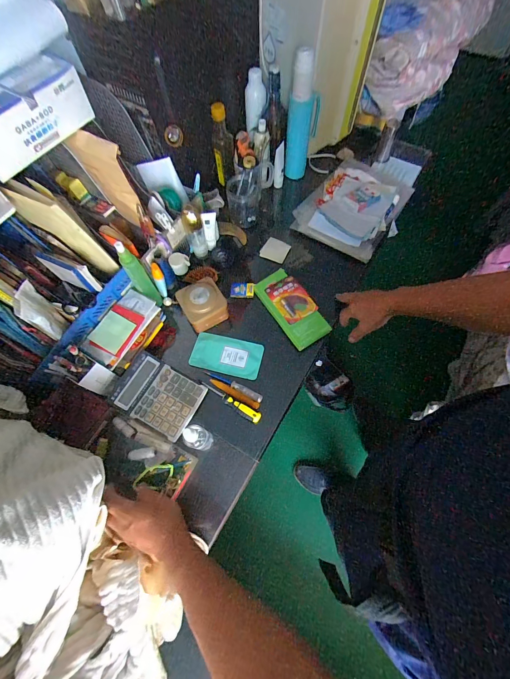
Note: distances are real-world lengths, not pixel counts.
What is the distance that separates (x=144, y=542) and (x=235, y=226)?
0.76m

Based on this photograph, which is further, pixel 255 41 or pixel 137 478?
pixel 255 41

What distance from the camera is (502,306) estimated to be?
391mm

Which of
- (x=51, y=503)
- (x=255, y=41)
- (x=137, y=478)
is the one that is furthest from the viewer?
(x=255, y=41)

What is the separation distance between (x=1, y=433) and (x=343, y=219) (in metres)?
0.84

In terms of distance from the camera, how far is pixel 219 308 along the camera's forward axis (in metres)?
0.68

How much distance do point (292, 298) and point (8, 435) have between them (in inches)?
22.84

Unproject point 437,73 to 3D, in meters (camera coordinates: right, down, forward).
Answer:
(0.577, -0.845, 0.919)

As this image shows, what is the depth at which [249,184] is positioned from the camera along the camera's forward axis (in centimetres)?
79.2

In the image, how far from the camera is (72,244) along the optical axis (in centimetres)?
58.8

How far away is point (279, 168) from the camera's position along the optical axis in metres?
0.85

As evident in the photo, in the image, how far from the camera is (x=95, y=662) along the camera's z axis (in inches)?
15.66

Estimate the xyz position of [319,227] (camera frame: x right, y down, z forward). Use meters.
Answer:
(0.172, -0.301, 0.776)

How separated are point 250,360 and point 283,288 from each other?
0.20 m

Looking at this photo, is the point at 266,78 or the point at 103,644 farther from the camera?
the point at 266,78

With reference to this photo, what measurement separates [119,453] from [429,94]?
1.40 meters

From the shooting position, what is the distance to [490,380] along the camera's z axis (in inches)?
33.09

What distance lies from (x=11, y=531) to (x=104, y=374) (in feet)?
1.10

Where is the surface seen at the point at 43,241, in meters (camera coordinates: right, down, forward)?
(-0.423, -0.197, 0.580)

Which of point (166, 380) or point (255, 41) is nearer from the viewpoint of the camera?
point (166, 380)

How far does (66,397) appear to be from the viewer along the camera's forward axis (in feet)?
1.90

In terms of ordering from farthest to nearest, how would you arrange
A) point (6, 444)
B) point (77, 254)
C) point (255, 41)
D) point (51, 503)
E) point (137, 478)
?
point (255, 41)
point (77, 254)
point (137, 478)
point (6, 444)
point (51, 503)

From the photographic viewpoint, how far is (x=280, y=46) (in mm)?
744
